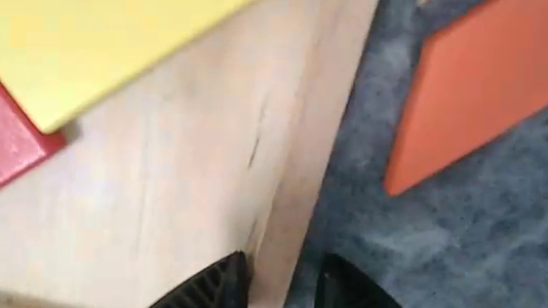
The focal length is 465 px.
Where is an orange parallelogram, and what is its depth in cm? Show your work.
Location: (500, 73)
Edges: (461, 18), (522, 118)
Size in the image = √((522 - 461)² + (118 - 18)²) = 117 px
Real size ≈ 2.6 cm
Distance from the camera = focal length · real size / size in the image = 465 · 2.6 / 117 = 10.3 cm
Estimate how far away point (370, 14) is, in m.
0.095
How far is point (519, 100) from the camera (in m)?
0.099
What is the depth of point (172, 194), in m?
0.117
